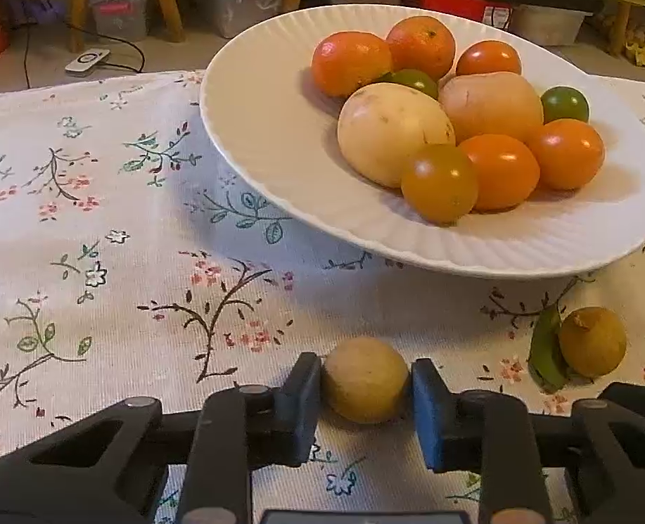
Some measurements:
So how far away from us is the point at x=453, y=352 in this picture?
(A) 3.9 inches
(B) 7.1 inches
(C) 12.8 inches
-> B
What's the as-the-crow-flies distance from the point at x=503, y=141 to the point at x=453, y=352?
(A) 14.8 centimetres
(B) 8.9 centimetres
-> B
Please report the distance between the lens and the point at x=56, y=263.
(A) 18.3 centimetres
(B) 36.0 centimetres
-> A
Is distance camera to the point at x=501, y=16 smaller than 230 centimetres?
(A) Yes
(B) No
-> A
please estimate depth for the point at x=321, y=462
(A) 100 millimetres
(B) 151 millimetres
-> B
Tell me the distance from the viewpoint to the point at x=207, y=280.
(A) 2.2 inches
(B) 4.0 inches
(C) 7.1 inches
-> C
